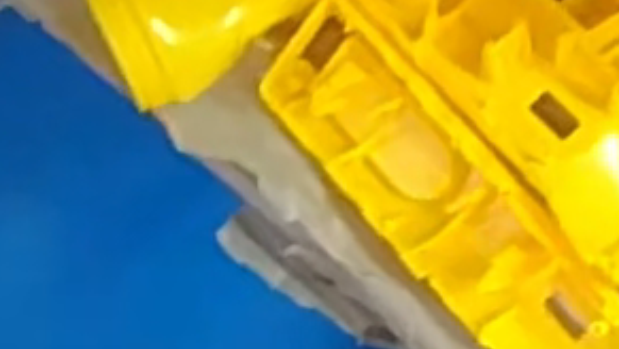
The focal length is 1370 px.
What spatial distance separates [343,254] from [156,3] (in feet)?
0.307

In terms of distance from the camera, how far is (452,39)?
0.398 meters

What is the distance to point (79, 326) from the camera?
131.8 cm

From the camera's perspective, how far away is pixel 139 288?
1337 millimetres

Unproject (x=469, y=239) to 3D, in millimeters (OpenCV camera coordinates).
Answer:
(46, 19, 395)

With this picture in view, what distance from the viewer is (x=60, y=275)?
51.32 inches

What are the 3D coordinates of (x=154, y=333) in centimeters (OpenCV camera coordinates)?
(-15.1, 15.5, 134.3)

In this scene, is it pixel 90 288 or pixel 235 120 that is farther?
pixel 90 288

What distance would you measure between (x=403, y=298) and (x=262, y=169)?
0.190 feet

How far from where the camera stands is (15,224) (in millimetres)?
1273

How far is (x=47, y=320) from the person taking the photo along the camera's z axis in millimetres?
1307

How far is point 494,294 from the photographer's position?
391 mm

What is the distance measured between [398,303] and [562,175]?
0.227 ft

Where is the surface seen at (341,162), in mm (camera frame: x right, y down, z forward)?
(10, -3, 407)

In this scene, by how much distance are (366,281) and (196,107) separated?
2.92 inches

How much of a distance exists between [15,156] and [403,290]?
901 mm

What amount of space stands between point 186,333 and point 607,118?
100.8 cm

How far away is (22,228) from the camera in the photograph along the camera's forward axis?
127.8 cm
